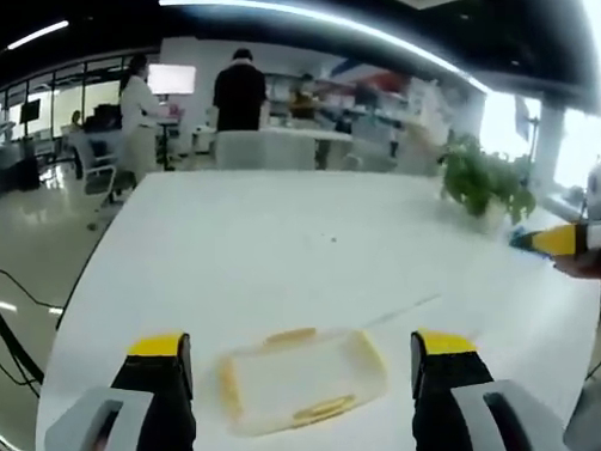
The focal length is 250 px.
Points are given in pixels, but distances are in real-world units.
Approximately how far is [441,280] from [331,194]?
0.489 m

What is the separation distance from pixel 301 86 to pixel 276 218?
414.4cm

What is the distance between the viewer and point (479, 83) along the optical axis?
3.614 meters

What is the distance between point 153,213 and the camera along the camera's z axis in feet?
1.893

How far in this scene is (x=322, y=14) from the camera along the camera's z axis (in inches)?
101.68

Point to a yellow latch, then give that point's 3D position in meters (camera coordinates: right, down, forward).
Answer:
[322, 410], at (0.019, 0.171, 0.187)

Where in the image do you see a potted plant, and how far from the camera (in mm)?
[485, 182], 621 mm

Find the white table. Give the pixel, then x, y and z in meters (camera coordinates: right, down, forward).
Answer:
(270,251), at (-0.057, 0.050, 0.482)

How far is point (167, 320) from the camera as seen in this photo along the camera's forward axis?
0.956ft

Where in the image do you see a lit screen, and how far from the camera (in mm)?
(171, 78), 1971 mm

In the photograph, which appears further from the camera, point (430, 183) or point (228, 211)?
point (430, 183)

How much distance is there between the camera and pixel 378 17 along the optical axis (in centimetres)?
252.5

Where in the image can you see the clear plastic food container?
[301, 379]

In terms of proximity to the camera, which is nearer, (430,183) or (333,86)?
(430,183)

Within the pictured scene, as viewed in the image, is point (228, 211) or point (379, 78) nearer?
point (228, 211)

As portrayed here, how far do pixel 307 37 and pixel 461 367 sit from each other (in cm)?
491.9

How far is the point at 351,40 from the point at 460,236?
15.092 ft

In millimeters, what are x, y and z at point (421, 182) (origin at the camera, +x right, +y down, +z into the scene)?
(636, -223, 1215)

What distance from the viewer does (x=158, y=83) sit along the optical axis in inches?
74.44

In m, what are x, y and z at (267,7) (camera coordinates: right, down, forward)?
(-0.443, -2.822, 2.370)

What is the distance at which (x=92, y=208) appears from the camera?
173.9 centimetres

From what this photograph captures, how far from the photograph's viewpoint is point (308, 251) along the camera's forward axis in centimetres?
49.6
